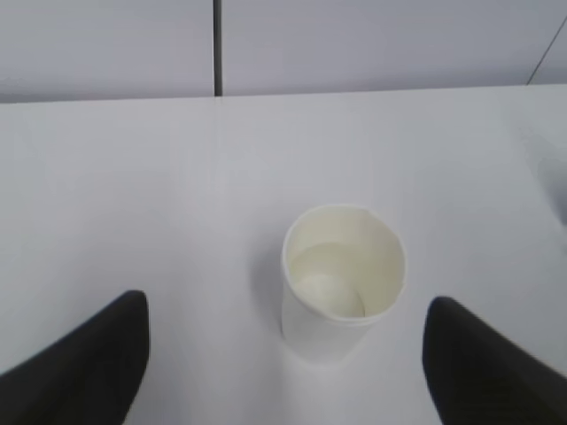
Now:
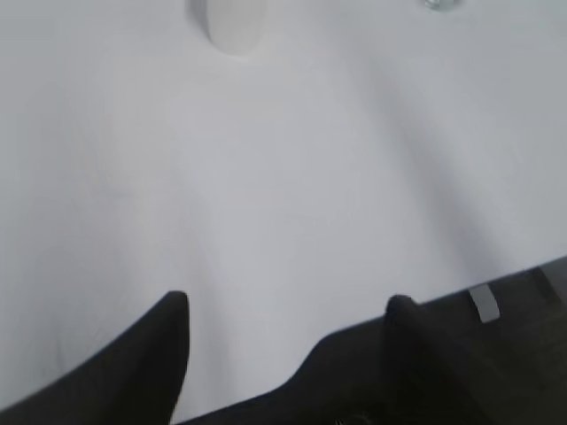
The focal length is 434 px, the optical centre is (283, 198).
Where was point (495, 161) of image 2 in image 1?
out of view
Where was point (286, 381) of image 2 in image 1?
out of view
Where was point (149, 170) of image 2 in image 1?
out of view
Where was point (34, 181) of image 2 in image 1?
out of view
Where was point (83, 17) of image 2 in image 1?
[97, 293]
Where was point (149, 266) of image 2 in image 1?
out of view
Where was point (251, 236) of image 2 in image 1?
out of view
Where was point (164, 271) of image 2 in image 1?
out of view
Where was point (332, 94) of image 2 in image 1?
out of view
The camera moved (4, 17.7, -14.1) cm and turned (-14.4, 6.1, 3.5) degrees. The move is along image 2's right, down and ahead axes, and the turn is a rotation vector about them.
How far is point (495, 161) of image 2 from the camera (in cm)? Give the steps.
Match in image 1: out of view, so can't triangulate
Depth ~ 42.9 cm
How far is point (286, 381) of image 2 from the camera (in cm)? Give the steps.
Match in image 1: out of view, so can't triangulate
Depth ~ 30.9 cm
